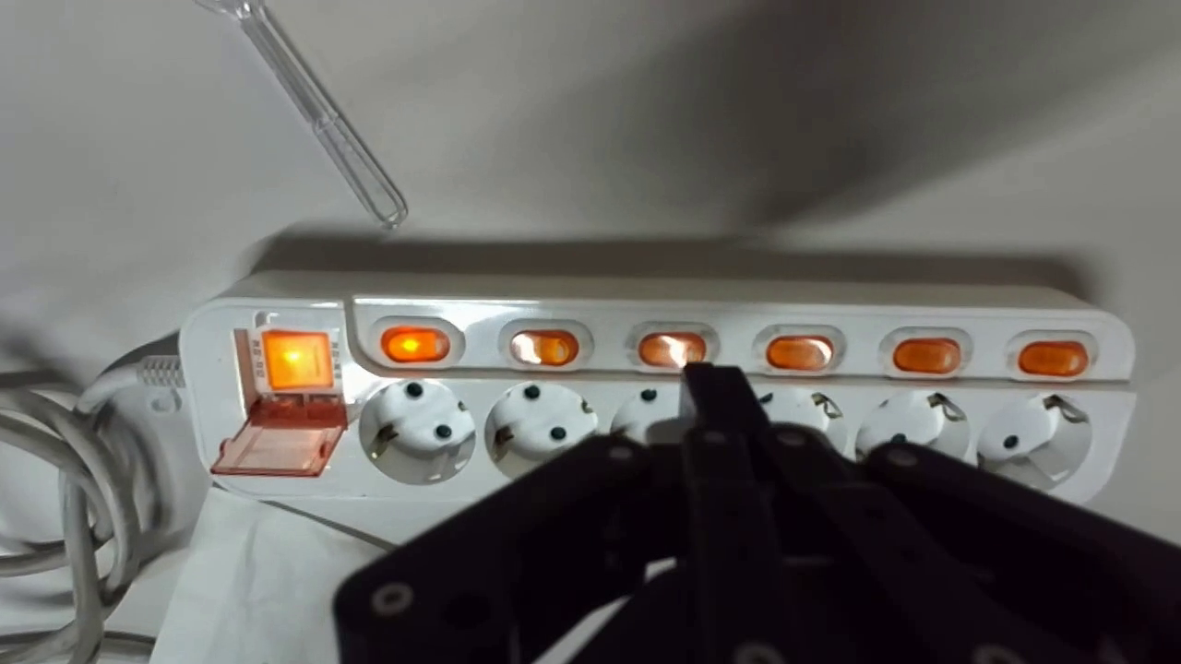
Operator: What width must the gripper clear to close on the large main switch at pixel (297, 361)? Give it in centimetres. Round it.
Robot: 2 centimetres
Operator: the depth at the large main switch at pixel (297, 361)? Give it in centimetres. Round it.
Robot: 22 centimetres
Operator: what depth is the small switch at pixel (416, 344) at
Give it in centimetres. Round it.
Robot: 22 centimetres
